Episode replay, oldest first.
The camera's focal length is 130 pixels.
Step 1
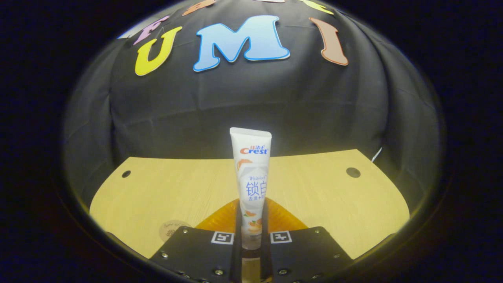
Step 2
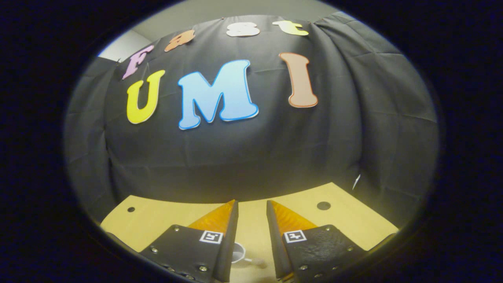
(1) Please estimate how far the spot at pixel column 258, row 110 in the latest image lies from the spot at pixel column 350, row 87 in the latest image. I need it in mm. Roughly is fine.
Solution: Just about 570 mm.
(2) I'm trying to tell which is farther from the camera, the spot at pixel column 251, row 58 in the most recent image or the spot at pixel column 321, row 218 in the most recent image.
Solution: That's the spot at pixel column 251, row 58 in the most recent image.
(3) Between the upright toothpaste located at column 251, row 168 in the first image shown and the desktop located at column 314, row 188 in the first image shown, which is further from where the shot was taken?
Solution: The more distant is the desktop.
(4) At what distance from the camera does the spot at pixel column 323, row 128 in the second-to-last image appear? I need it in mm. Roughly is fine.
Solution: It's roughly 448 mm from the lens.
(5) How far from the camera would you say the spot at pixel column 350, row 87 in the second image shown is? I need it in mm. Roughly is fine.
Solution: Looks like 472 mm.
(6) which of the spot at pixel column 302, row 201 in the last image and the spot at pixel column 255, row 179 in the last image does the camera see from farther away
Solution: The spot at pixel column 255, row 179 in the last image is more distant.
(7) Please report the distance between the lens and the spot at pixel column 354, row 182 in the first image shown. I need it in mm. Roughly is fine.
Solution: That's 271 mm.
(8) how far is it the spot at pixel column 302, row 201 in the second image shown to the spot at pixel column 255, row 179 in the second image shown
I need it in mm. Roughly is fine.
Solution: 231 mm
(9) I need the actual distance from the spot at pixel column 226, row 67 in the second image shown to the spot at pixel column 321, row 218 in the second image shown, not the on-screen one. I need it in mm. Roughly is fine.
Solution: Roughly 783 mm.
